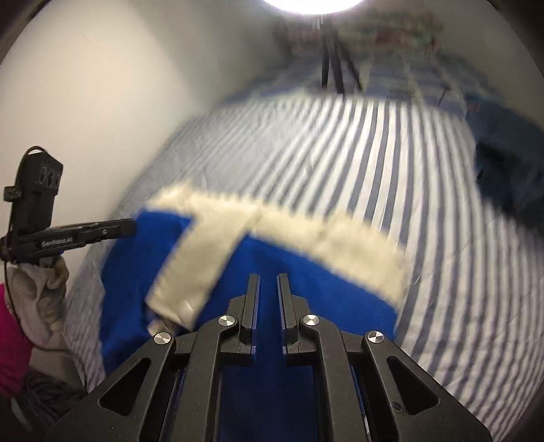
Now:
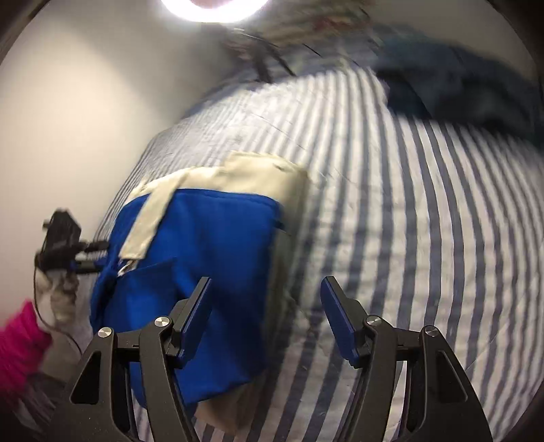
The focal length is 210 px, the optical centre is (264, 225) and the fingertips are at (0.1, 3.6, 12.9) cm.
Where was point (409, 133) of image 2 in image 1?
[495, 227]
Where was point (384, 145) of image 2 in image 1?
[473, 236]
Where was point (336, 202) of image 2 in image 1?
[427, 302]
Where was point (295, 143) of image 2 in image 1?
[382, 200]
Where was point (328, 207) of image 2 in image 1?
[420, 307]
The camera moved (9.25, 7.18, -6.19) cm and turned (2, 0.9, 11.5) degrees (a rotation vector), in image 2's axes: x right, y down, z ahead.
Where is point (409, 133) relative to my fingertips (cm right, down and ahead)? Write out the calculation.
In image 1: (495, 227)
Lens distortion: too large to triangulate
Depth ≈ 20.8 cm
Right of the camera ≈ 19.2 cm
Down from the camera ≈ -12.2 cm
From the fingertips = (right, down, depth) - fingertips = (19.2, -12.2, 20.8) - (0.1, 3.6, 12.9) = (19.1, -15.8, 7.9) cm
Would closing now pinch that exact spot? no
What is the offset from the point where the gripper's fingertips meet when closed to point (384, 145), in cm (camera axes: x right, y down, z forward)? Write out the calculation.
In image 1: (473, 236)
Lens distortion: too large to triangulate
Depth ≈ 22.0 cm
Right of the camera ≈ 15.2 cm
Down from the camera ≈ -10.3 cm
From the fingertips = (right, down, depth) - fingertips = (15.2, -10.3, 22.0) - (0.1, 3.6, 12.9) = (15.1, -13.9, 9.1) cm
Would closing now pinch that exact spot? no
